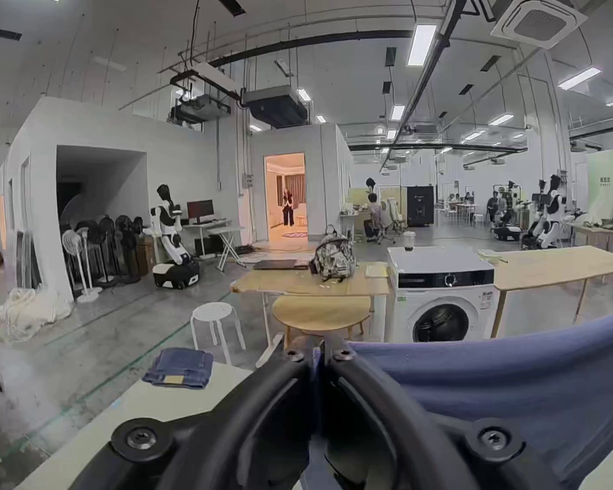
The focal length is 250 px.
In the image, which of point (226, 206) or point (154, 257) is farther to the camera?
point (226, 206)

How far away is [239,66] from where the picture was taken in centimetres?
487.8

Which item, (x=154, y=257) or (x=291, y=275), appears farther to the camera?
(x=154, y=257)

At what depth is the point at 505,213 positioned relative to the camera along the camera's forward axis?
16.245 feet

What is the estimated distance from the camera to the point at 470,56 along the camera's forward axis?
4.436 m

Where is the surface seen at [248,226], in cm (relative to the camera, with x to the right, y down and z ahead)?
(-154.6, -47.7, 639.0)

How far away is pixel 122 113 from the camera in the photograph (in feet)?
10.578

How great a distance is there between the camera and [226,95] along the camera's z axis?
17.113 feet

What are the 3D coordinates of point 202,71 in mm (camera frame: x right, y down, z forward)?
(-1665, -2692, 3016)

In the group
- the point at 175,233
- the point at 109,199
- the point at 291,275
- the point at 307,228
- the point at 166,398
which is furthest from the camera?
the point at 307,228

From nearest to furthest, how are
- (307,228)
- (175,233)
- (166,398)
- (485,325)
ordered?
(166,398) < (485,325) < (175,233) < (307,228)

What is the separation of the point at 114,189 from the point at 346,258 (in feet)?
17.996

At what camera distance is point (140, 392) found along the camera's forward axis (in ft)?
2.305

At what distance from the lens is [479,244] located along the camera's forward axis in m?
4.985

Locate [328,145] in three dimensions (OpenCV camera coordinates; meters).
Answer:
(0.556, -2.538, 5.917)

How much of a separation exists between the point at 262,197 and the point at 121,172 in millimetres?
3669

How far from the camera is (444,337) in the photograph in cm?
129.3

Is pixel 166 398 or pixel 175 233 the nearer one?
pixel 166 398

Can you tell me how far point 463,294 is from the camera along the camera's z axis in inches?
45.68

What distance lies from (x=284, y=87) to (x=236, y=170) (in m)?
2.341

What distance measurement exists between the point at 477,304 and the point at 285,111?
5.243 metres

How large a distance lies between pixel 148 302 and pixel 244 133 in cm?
483.9

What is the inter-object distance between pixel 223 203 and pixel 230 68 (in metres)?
3.505
